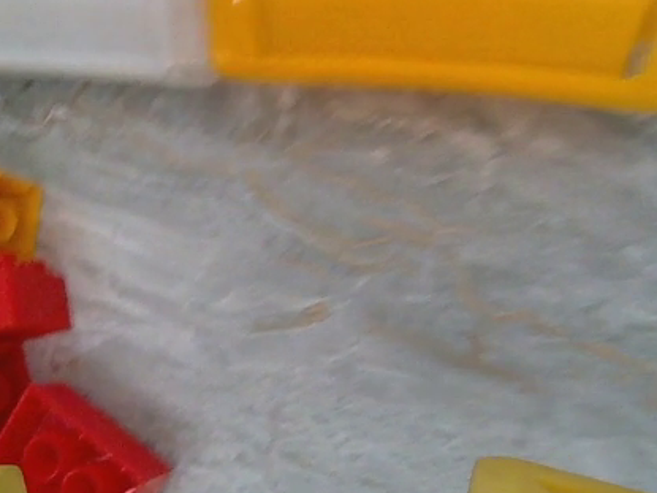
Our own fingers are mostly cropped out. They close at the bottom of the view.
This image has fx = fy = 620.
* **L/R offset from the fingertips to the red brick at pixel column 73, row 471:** Left: 5.0 cm
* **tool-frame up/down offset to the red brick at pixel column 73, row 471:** Down: 6.1 cm
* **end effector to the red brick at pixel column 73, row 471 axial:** 6.7 cm
